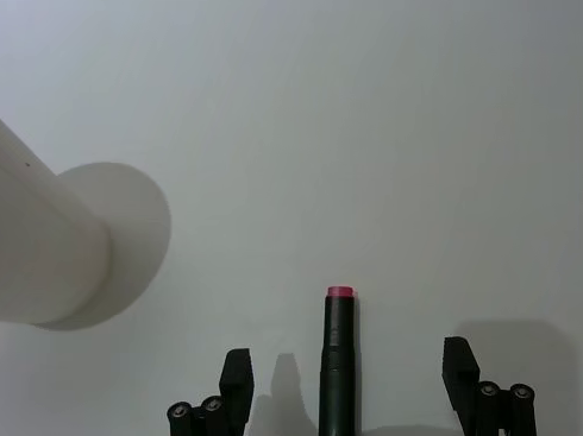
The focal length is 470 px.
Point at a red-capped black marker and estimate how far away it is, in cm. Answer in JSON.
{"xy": [337, 356], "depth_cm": 21.2}
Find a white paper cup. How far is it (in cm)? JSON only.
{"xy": [33, 248], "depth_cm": 18.0}
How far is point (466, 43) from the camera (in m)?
0.292
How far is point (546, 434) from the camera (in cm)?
21.0
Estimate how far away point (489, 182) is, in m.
0.256
